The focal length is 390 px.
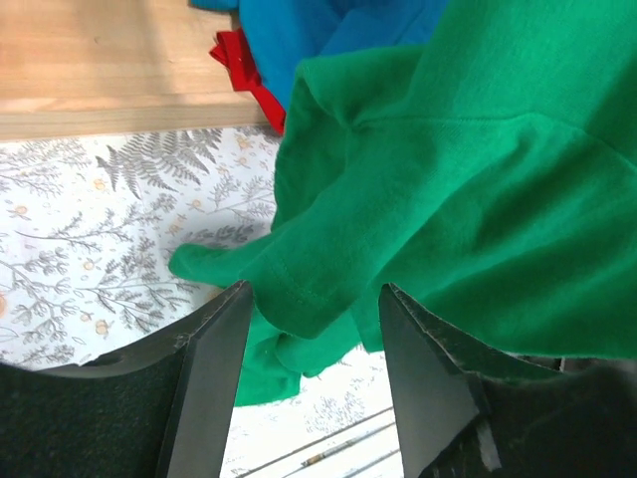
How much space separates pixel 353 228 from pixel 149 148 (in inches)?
16.41

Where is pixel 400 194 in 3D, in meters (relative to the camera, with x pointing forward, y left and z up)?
(0.133, -0.027, 0.017)

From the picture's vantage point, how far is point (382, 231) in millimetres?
139

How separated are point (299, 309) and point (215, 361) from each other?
0.057 m

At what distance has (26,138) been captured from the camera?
1.389ft

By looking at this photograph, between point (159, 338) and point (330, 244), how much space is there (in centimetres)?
7.1

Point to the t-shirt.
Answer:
(448, 189)

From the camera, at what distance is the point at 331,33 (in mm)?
515

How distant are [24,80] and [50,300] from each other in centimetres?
26.2

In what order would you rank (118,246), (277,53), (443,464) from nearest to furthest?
(443,464), (118,246), (277,53)

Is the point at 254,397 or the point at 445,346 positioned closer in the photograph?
the point at 445,346

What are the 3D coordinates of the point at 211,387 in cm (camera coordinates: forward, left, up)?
(10.0, 2.8, -3.7)

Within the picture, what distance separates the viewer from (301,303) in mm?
155

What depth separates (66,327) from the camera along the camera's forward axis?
0.383 m

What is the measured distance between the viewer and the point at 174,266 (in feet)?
1.370

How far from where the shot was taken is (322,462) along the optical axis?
0.427 m

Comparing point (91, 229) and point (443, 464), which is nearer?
point (443, 464)

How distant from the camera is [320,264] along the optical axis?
5.79 inches
